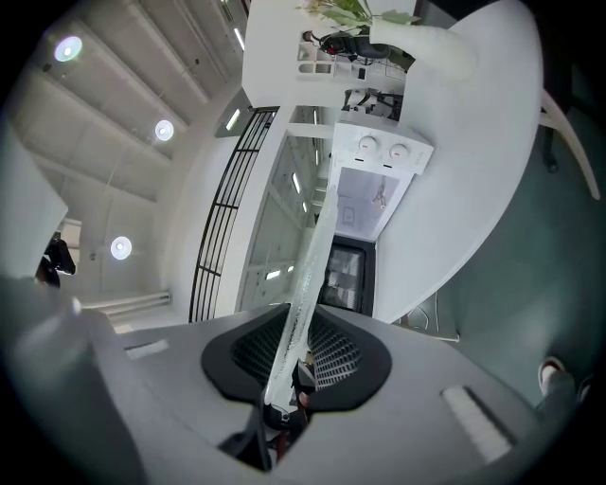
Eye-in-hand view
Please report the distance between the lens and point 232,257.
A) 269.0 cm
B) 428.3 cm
A) 269.0 cm
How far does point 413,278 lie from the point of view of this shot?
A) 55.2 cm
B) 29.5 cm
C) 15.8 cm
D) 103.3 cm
B) 29.5 cm
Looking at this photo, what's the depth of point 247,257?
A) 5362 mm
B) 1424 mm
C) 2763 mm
C) 2763 mm
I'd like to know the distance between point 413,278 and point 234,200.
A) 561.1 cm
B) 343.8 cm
B) 343.8 cm
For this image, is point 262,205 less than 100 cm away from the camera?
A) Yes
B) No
B) No
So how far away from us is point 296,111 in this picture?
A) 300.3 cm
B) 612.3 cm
A) 300.3 cm
